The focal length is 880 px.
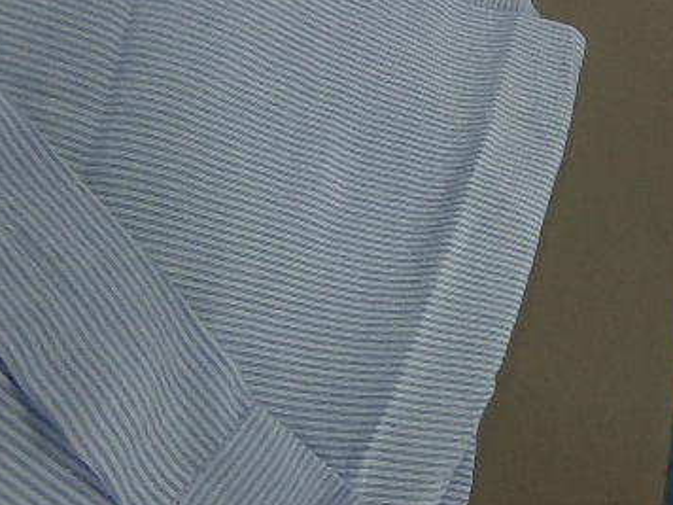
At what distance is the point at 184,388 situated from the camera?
242 millimetres

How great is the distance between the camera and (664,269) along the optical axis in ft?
1.260

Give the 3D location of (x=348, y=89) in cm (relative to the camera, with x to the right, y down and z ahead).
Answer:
(0.4, -5.4, 29.2)

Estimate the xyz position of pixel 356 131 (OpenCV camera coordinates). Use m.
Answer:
(0.007, -0.040, 0.291)

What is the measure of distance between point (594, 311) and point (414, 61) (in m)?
0.127

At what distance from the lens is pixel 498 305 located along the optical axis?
306 millimetres

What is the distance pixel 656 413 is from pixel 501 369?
0.092 metres

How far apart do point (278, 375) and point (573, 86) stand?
17.9 centimetres

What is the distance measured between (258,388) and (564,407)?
137mm

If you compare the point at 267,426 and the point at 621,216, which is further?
the point at 621,216

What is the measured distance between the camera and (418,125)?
0.305 m

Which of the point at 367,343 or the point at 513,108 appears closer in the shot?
the point at 367,343

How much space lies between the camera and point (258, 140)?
26.8 cm

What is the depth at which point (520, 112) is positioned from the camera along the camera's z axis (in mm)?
332

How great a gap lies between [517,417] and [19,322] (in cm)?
18.1

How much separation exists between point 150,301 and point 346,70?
10.5 cm

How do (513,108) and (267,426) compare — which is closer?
(267,426)

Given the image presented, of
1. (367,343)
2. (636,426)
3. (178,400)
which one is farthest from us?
(636,426)

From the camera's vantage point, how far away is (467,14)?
1.086 ft

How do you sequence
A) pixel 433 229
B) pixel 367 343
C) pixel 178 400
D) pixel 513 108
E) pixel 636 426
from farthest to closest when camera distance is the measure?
pixel 636 426 > pixel 513 108 > pixel 433 229 > pixel 367 343 > pixel 178 400

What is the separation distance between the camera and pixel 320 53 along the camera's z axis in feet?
0.940

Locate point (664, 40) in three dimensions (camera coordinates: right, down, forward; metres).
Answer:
(0.156, -0.100, 0.408)

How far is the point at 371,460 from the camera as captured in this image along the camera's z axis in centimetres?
26.8
